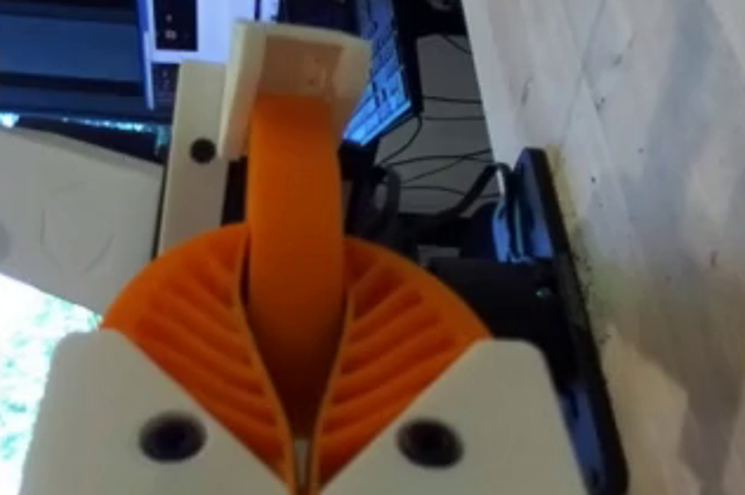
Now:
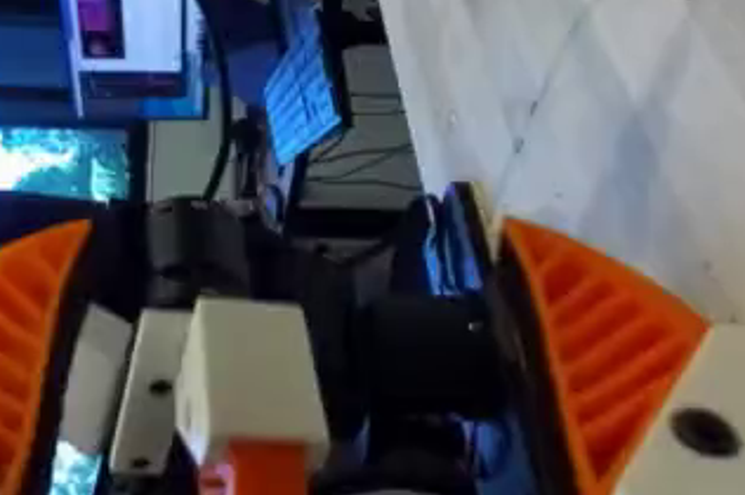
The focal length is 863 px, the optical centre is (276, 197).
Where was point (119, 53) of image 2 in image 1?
[191, 45]
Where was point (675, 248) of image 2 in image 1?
out of view
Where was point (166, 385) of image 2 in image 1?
hidden
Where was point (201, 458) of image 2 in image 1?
hidden
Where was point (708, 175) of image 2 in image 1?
out of view
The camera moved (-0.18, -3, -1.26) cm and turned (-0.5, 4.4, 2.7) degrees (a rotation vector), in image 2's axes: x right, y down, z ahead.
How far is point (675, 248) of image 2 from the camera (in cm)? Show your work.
Match in image 1: out of view, so can't triangulate
Depth by eye: about 30.2 cm
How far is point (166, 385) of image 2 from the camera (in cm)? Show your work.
Match in image 1: hidden, so can't triangulate
Depth by eye: about 27.0 cm
